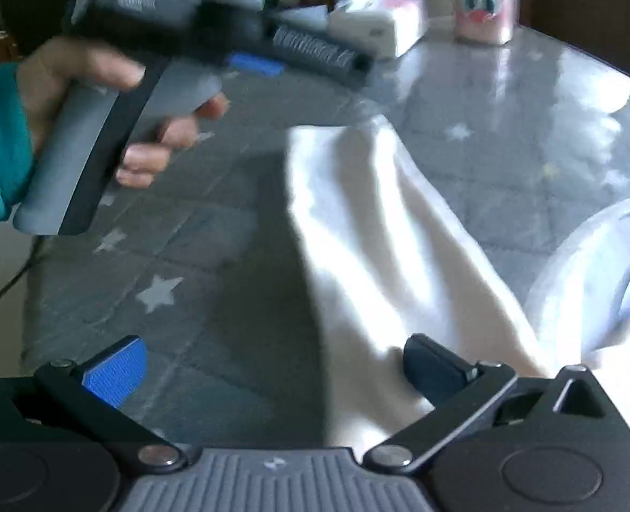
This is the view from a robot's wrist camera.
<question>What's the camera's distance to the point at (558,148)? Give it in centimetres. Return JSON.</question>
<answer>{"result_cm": 26.1}</answer>
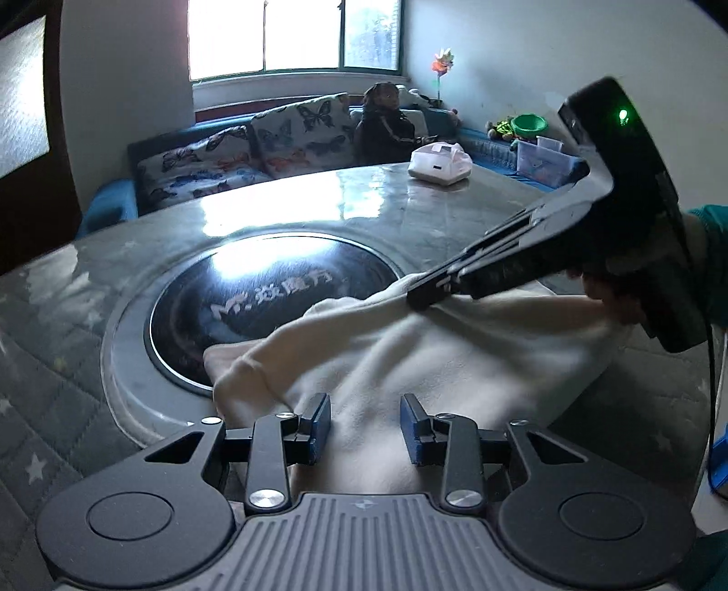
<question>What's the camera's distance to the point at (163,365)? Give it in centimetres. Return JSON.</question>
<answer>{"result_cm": 21.6}</answer>
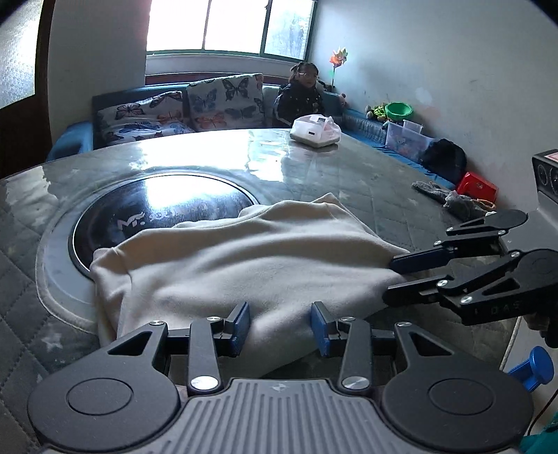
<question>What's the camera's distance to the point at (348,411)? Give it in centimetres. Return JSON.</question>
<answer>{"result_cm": 5.0}</answer>
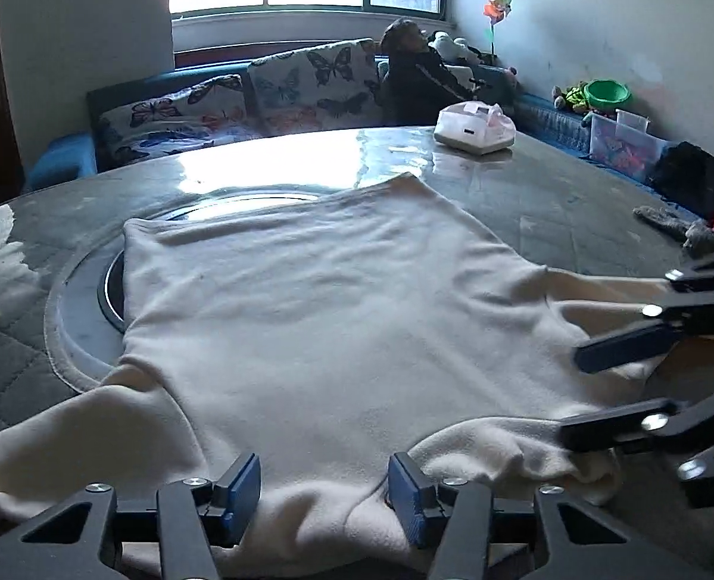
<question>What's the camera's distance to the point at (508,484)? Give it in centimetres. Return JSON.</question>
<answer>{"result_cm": 14.7}</answer>
